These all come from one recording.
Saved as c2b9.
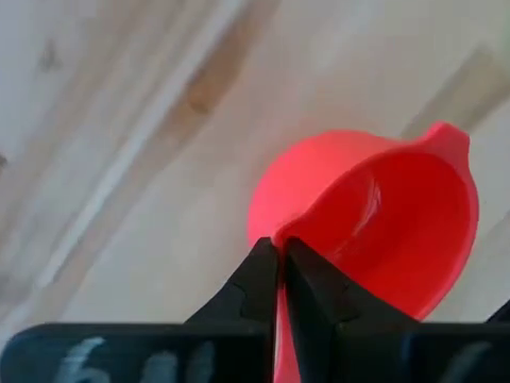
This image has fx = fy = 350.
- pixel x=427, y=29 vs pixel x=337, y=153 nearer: pixel x=337, y=153
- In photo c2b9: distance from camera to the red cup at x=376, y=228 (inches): 6
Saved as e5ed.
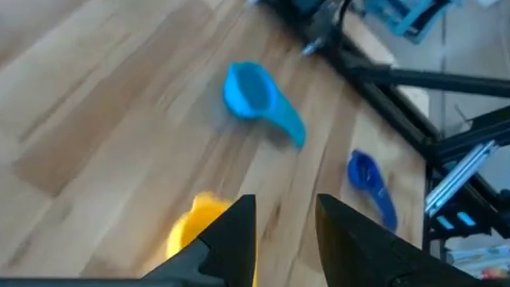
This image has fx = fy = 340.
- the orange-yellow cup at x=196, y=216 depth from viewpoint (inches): 11
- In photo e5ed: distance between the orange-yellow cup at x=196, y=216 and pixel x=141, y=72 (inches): 6
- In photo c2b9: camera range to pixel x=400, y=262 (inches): 6
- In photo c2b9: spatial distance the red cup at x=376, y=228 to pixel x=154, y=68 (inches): 5
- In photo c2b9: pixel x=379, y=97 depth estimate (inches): 6
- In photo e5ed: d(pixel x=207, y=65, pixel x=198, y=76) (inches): 1
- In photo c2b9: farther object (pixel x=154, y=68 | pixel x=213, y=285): pixel x=213, y=285
